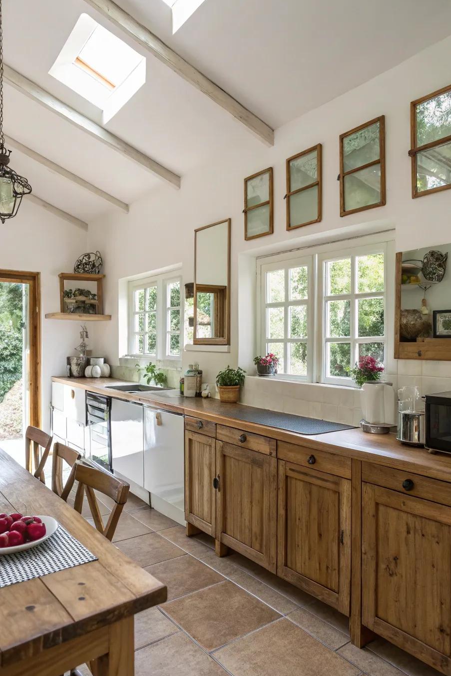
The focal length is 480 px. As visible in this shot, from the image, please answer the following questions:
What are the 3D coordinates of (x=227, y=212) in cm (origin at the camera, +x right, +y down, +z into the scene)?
(2, -94, 359)

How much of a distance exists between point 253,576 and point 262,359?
137 centimetres

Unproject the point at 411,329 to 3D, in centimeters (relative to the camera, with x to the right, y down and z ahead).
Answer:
(90, -4, 230)

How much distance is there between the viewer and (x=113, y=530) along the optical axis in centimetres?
158

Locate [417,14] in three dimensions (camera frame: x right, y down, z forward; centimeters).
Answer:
(86, -144, 215)

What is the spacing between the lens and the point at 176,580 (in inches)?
102

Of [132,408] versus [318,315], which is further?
[132,408]

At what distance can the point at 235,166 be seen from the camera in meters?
3.51

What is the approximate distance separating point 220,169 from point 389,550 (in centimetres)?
288

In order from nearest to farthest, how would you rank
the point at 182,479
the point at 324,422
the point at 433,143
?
1. the point at 433,143
2. the point at 324,422
3. the point at 182,479

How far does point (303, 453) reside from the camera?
225 centimetres

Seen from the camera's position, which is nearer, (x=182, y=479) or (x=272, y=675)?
(x=272, y=675)

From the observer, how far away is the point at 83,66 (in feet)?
11.7

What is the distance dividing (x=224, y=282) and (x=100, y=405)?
1.68 metres

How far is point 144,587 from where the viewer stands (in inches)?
43.7

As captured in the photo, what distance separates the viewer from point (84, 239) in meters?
5.81

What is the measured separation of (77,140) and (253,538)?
348 centimetres

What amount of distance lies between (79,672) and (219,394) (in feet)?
6.31

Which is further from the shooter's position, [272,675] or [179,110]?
[179,110]

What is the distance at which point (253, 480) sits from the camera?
2561 mm

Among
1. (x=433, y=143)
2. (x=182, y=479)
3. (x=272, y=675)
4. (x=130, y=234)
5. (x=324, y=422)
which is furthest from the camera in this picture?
(x=130, y=234)

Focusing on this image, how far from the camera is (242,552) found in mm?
2654

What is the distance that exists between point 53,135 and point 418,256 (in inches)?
131
